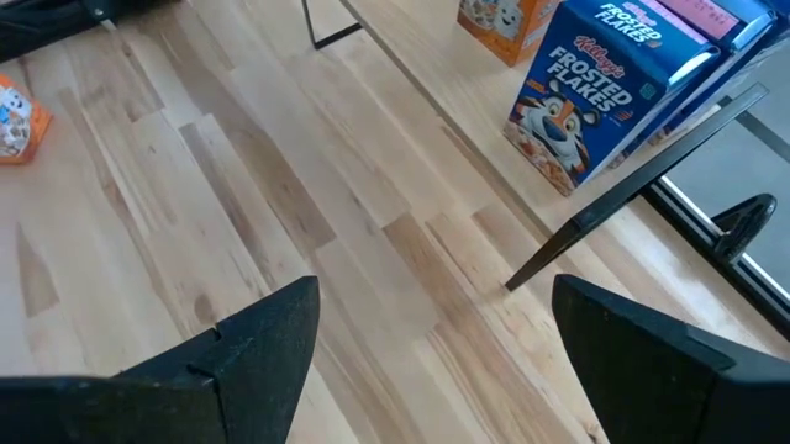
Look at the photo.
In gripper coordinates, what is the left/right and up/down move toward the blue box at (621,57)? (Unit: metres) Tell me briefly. You'd move 0.098 metres right and 0.063 metres up.
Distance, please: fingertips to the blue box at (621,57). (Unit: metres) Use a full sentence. The distance separating the blue box at (621,57) from the fingertips is 0.166 metres.
